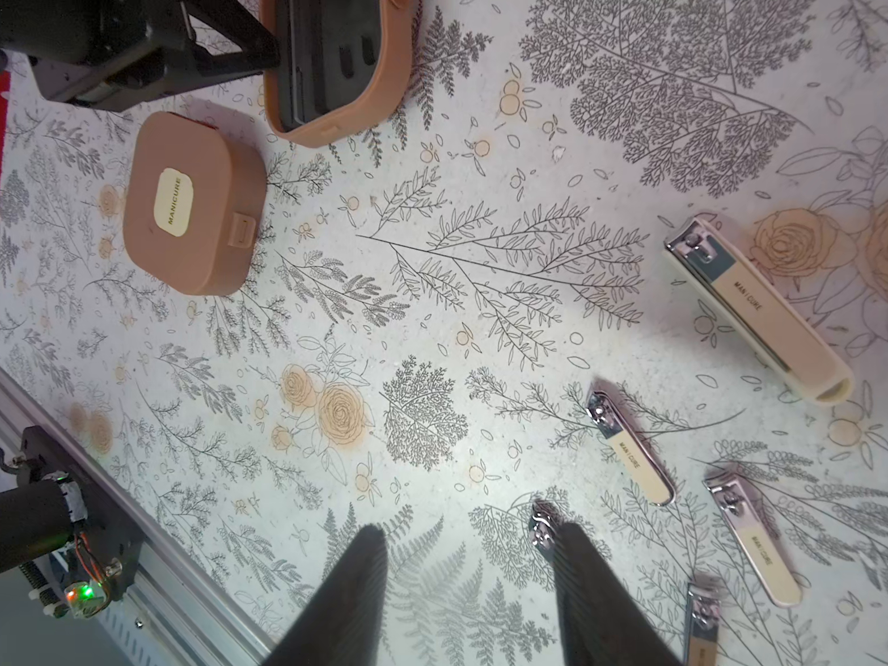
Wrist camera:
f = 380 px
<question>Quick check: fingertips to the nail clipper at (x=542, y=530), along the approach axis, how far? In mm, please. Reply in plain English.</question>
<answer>About 70mm, forward only.</answer>
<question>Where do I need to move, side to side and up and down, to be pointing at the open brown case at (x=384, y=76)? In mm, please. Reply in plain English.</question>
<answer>Approximately 45mm to the left and 111mm up.</answer>
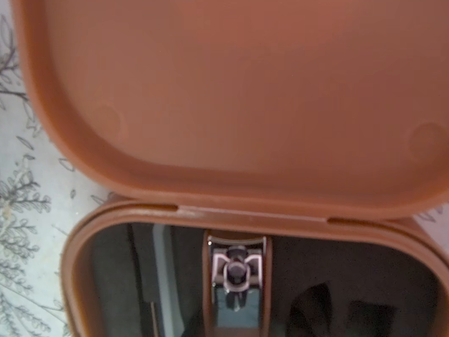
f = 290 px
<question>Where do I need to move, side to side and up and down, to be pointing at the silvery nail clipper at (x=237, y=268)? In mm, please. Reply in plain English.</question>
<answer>Approximately 3mm to the left and 31mm up.</answer>
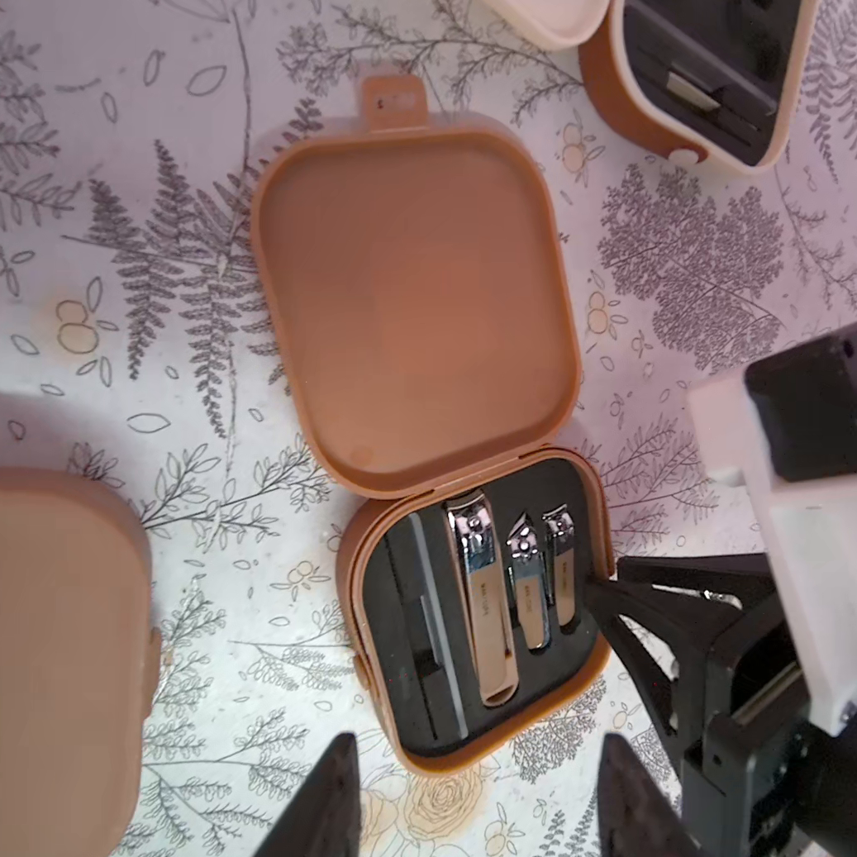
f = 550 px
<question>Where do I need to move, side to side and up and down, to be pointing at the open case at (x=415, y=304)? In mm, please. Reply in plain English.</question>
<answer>Approximately 24mm to the left and 41mm up.</answer>
